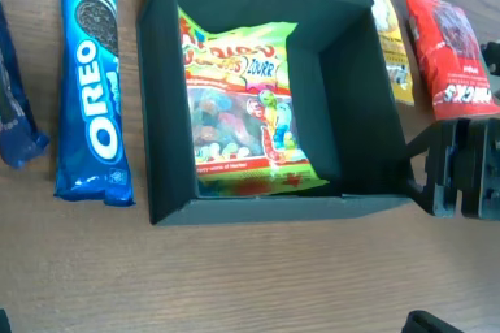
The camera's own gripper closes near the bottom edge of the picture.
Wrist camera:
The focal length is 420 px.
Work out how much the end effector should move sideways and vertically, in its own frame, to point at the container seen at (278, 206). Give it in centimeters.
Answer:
5.4cm to the right / 7.3cm down
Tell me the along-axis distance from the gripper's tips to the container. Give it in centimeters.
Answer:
18.7cm
